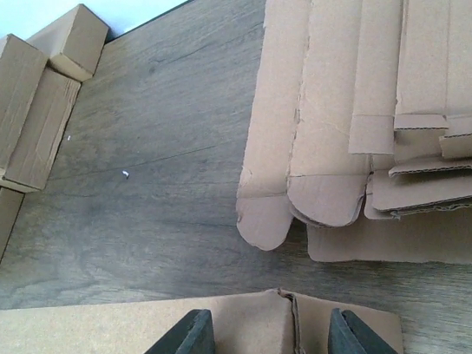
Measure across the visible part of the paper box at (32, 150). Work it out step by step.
Actual size ≈ 18.7 cm
Opposite edges: (13, 189), (69, 79)
Apparent size = √((69 − 13)² + (189 − 79)²) = 123 px
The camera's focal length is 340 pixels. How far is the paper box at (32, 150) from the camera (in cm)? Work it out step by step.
Distance from the camera = focal length × actual size ÷ apparent size = 340 × 18.7 ÷ 123 = 51.7 cm
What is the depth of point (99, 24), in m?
0.53
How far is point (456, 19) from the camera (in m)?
0.21
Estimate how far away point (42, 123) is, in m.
0.49
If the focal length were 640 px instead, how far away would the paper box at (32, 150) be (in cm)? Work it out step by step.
Distance from the camera = focal length × actual size ÷ apparent size = 640 × 18.7 ÷ 123 = 97.3 cm
